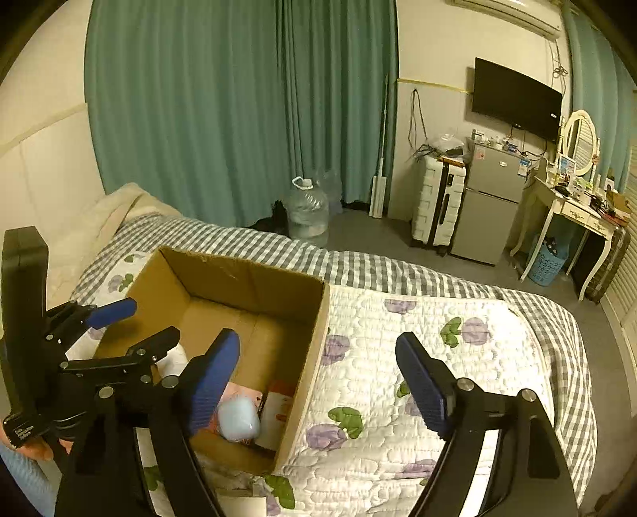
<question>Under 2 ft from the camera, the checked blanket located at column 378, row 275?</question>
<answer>Yes.</answer>
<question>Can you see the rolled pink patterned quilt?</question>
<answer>No.</answer>
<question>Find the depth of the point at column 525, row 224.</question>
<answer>4.4 ft.</answer>
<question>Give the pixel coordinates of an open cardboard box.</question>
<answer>column 255, row 278</answer>
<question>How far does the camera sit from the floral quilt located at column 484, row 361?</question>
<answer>0.8 ft.</answer>
